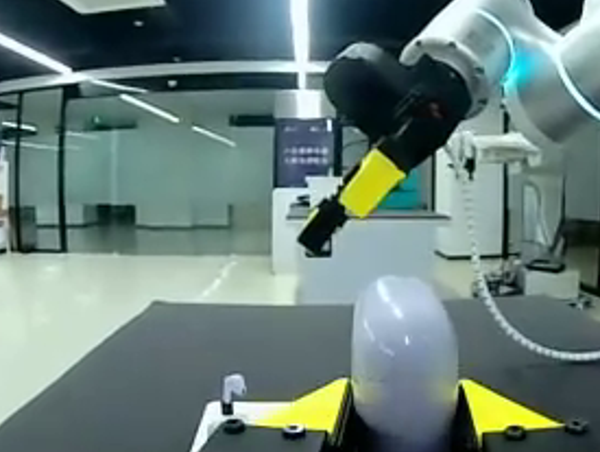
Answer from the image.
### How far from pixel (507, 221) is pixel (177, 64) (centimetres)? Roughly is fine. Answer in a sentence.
The 3D distance between pixel (177, 64) and pixel (507, 221) comes to 380 centimetres.

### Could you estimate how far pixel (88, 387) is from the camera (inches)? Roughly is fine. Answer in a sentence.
Seen from the camera, pixel (88, 387) lies at a depth of 16 inches.

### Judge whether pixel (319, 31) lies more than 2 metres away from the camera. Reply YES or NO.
YES

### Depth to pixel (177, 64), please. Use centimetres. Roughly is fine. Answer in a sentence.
The distance between the lens and pixel (177, 64) is 467 centimetres.

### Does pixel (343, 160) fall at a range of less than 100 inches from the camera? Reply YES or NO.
NO

